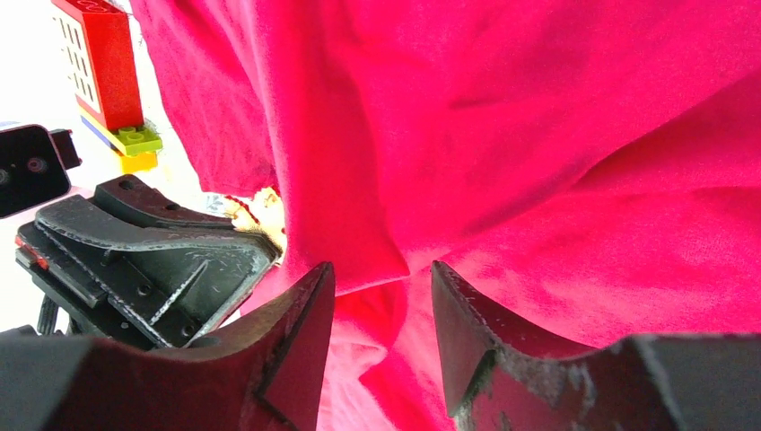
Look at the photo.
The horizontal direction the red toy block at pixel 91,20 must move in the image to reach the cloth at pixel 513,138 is right.
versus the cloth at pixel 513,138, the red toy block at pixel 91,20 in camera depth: farther
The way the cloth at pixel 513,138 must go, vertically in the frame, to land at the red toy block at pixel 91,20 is up.
